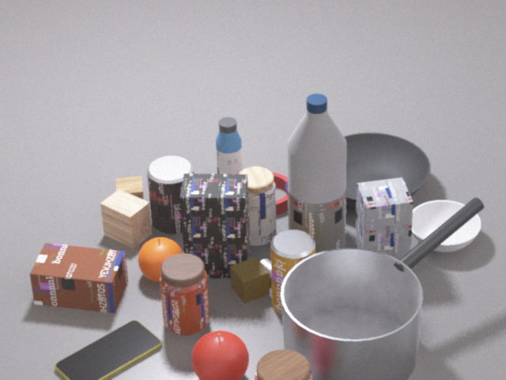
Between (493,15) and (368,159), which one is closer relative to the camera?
(368,159)

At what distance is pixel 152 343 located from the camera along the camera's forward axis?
6.839 feet

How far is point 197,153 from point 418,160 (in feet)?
1.276

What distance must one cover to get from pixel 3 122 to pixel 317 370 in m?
0.894

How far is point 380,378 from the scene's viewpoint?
1.976 meters

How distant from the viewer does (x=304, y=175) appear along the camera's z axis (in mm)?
2078

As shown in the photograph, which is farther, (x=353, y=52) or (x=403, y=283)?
(x=353, y=52)

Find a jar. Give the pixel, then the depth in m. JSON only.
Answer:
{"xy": [184, 294], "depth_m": 2.053}

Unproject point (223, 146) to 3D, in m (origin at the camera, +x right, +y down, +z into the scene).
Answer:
(-0.049, -0.071, 2.350)

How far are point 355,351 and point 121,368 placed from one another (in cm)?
35.1

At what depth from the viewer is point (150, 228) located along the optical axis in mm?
2296

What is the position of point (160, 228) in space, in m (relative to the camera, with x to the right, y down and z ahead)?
(-0.151, 0.062, 2.298)

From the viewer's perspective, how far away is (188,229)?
215.6cm

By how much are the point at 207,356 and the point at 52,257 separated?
1.096 ft

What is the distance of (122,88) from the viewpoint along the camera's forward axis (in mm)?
2660

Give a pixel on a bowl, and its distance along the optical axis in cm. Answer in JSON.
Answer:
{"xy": [436, 217], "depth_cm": 229.5}

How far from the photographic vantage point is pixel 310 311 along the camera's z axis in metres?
2.123

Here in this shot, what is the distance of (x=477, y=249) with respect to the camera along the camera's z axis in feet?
7.384

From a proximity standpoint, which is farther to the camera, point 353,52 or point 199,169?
point 353,52
